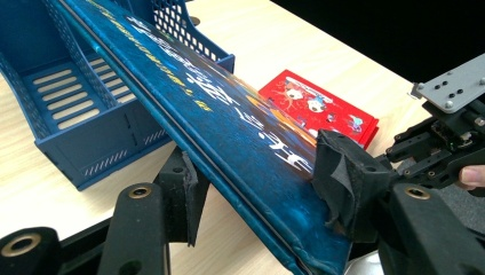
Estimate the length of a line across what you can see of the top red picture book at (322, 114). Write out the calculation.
Actual size ~ 17.8 cm
Endpoints: (267, 84), (370, 140)
Size in the image = sqrt((370 - 267)**2 + (140 - 84)**2) = 117 px
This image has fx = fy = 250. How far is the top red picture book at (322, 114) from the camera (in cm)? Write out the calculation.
Distance from the camera = focal length * actual size / size in the image = 250 * 17.8 / 117 = 38.0 cm
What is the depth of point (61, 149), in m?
0.254
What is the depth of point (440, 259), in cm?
4.8
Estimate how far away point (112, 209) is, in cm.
29.7
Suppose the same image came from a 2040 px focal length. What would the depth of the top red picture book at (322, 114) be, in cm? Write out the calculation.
Distance from the camera = focal length * actual size / size in the image = 2040 * 17.8 / 117 = 310.4 cm
